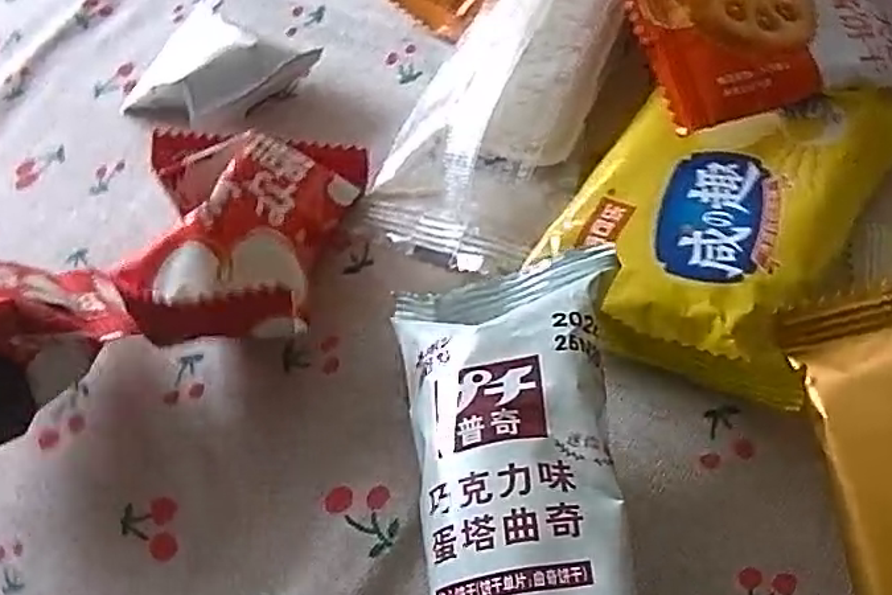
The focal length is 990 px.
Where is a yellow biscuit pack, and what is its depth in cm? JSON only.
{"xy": [728, 226], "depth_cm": 18.5}
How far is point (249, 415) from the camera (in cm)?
20.1
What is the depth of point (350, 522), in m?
0.188
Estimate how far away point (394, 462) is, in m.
0.192
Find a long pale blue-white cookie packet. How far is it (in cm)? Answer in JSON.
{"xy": [518, 545], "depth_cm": 13.1}
